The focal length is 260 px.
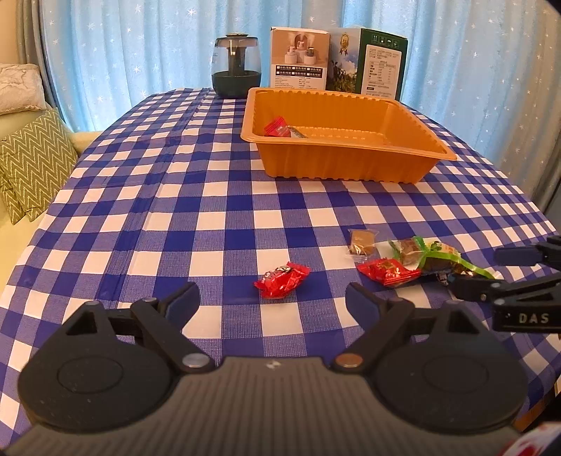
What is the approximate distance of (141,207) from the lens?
26.6cm

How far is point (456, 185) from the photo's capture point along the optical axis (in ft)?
1.11

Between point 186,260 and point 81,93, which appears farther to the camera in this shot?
point 81,93

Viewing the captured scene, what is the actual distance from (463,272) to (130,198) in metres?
0.35

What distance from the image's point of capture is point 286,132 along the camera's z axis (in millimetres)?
308

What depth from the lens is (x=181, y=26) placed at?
2.349 ft

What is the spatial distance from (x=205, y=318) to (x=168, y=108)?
1.760 feet

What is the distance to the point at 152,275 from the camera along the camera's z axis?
0.659 feet

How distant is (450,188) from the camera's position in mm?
329

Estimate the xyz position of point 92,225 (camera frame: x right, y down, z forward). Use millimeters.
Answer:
(-200, 4, 240)

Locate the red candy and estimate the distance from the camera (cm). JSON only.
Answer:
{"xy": [281, 280], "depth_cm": 18.5}

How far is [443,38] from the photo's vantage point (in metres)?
0.59

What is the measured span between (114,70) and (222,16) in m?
0.55

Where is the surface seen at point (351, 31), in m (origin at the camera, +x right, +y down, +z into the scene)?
(0.173, -0.421, 0.444)

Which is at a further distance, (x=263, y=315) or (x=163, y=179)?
(x=163, y=179)

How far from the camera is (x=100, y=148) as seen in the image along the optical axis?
14.92 inches

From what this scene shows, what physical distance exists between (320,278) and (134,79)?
1.09 metres

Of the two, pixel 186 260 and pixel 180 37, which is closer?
pixel 186 260
